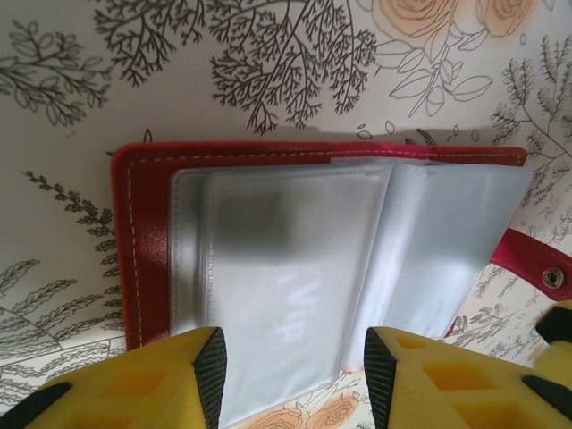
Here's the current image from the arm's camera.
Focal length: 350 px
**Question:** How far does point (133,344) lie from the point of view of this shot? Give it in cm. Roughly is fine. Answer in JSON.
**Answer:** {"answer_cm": 10}

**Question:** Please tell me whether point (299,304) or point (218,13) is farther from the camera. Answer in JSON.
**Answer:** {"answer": "point (299,304)"}

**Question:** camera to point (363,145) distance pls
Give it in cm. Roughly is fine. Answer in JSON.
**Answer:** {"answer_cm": 11}

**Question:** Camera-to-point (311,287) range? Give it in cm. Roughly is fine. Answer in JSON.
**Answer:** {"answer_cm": 11}

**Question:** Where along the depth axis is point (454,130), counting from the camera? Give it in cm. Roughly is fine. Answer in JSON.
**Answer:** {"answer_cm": 13}

